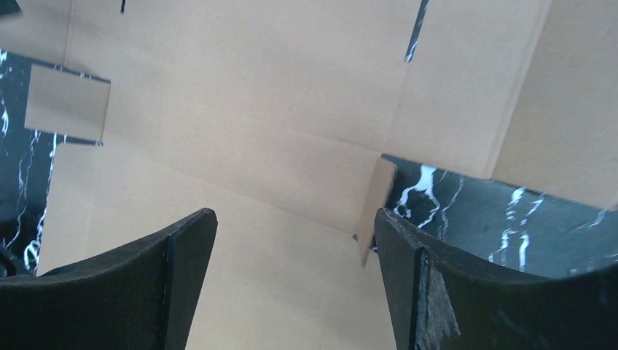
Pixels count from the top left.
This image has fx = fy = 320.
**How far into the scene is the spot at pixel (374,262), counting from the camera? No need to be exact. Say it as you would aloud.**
Two hundred thirteen millimetres.

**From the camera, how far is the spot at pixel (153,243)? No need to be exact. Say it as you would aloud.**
Ninety-six millimetres.

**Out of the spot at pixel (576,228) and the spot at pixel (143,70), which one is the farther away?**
The spot at pixel (143,70).

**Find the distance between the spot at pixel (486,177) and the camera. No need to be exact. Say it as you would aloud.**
One hundred eighty-eight millimetres.

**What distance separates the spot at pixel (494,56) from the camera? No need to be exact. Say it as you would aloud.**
One hundred eighty-three millimetres.

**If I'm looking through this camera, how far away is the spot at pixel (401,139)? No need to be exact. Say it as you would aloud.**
Two hundred four millimetres.

